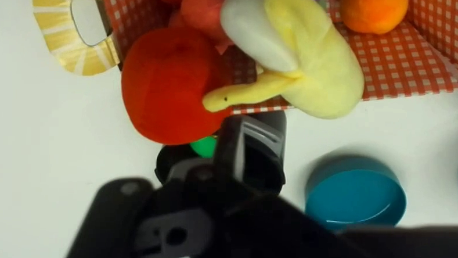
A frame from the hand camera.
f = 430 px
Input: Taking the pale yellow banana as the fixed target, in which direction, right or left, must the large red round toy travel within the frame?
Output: right
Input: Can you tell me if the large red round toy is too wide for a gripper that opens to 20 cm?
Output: no
